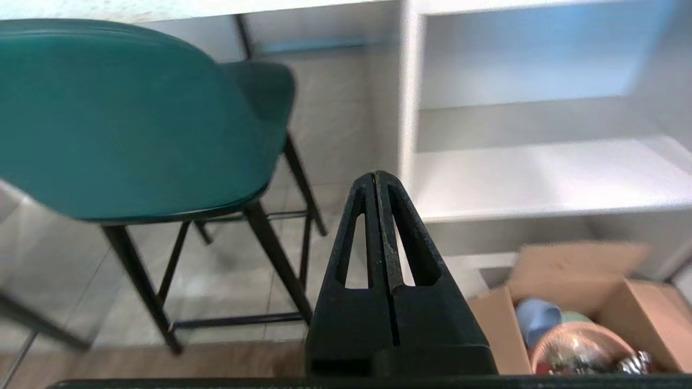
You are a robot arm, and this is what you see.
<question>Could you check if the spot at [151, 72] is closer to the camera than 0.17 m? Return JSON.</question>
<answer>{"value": false}</answer>
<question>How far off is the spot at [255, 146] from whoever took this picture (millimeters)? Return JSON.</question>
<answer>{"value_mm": 510}</answer>
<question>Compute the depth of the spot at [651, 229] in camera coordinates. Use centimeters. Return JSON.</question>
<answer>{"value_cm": 75.7}</answer>
